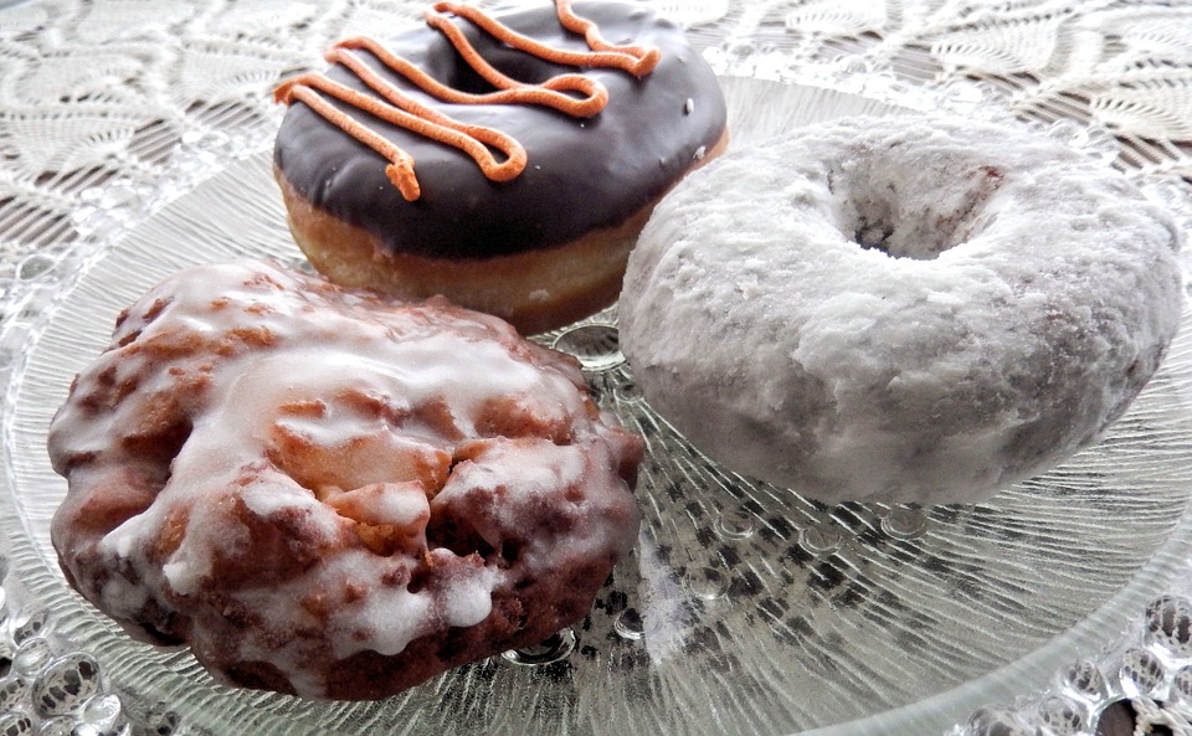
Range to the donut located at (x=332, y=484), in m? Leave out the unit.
0.248

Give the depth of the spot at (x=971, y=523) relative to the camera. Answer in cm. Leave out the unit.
28.7

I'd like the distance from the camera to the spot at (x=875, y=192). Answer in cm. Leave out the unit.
30.3

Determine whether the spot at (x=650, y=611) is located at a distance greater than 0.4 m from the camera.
no

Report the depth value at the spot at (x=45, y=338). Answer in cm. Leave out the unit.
33.0

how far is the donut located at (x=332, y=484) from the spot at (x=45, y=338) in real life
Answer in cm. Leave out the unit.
11.3

